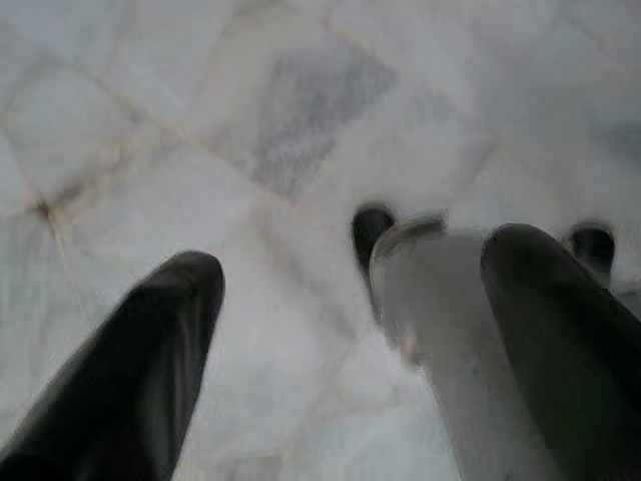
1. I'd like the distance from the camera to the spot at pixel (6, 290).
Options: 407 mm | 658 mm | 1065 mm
658 mm
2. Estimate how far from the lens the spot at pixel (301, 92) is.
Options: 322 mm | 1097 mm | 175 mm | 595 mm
595 mm
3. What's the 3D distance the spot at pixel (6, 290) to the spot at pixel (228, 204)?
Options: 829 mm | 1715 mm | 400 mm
400 mm
